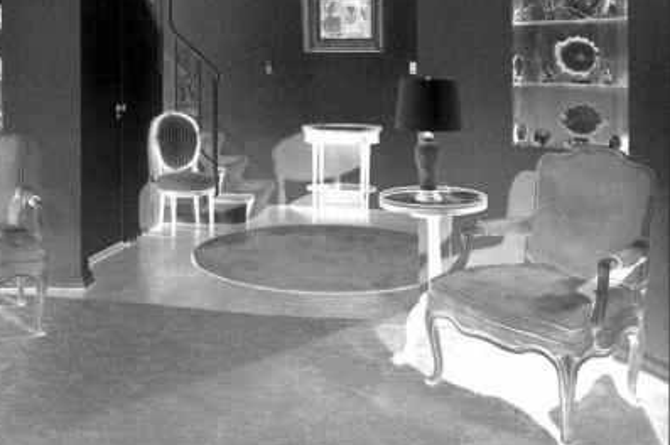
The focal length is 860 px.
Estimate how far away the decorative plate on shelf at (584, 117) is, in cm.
468.8
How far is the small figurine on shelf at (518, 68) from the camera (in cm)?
490.2
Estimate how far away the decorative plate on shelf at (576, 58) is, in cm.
470.3
